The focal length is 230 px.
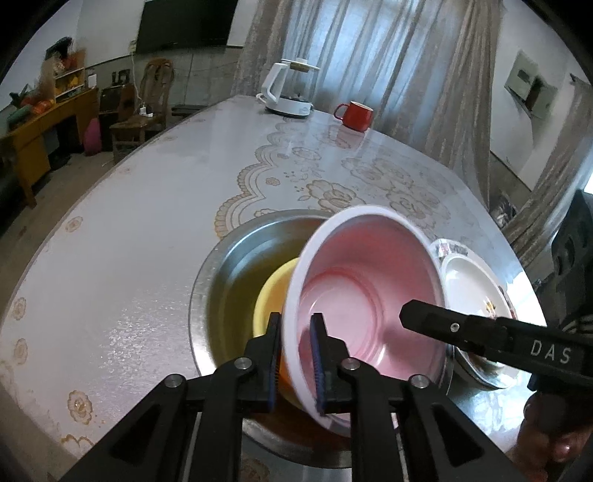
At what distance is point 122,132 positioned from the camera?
1.308 m

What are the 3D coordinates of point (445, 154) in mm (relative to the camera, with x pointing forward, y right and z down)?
(1413, 1228, -847)

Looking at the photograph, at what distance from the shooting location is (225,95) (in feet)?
4.975

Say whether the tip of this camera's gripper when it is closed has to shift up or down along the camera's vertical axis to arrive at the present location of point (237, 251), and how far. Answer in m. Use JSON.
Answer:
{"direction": "up", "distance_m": 0.039}

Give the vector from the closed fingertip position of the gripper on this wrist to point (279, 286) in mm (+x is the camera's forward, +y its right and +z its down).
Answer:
(7, -9, -18)

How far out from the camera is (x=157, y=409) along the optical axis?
50 millimetres

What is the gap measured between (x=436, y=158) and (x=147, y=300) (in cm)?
201.7

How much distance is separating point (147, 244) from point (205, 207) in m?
0.077

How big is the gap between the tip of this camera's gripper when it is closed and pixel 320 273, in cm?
3.0

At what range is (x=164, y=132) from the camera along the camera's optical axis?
0.339 m

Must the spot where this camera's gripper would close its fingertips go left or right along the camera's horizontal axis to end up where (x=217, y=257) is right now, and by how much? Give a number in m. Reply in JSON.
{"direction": "left", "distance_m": 0.045}

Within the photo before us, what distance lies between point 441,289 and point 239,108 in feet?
2.108

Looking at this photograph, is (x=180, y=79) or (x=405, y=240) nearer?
(x=405, y=240)

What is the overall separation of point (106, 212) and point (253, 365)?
246mm

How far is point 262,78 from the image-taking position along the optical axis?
4.450 ft

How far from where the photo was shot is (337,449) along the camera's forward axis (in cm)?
7.5

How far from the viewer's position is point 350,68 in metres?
1.231

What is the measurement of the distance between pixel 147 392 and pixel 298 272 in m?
0.130

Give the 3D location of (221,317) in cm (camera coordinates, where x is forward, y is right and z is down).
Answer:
(11.6, -4.0, 3.2)

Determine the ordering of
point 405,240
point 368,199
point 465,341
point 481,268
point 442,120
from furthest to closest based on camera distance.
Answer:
1. point 442,120
2. point 368,199
3. point 481,268
4. point 405,240
5. point 465,341

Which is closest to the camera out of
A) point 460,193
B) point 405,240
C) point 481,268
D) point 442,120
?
point 405,240

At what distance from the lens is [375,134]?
68.5 centimetres

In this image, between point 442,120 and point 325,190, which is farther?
point 442,120

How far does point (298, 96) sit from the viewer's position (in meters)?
0.511

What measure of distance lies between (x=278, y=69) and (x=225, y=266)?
56.2cm

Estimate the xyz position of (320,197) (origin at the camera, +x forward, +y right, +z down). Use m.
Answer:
(0.296, 0.035, -0.082)

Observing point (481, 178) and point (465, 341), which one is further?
point (481, 178)
